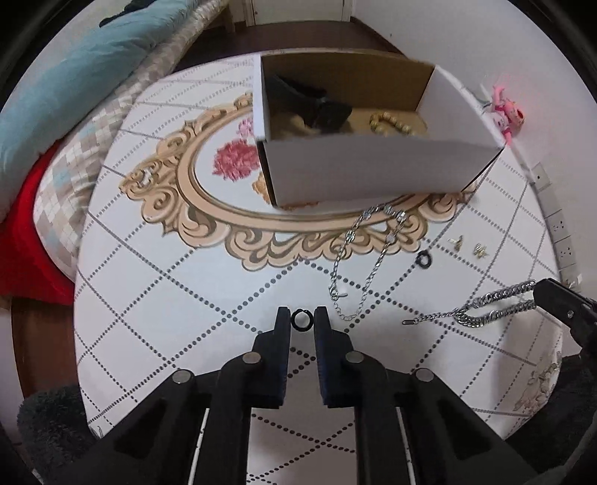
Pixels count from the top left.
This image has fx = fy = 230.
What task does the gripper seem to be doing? Picking up small jewelry
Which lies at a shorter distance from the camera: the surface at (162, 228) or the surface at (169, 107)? the surface at (162, 228)
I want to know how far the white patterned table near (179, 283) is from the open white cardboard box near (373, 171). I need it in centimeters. 15.9 cm
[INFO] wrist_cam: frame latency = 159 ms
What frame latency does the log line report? 159 ms
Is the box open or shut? Open
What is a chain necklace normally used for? It is worn around the neck as jewelry.
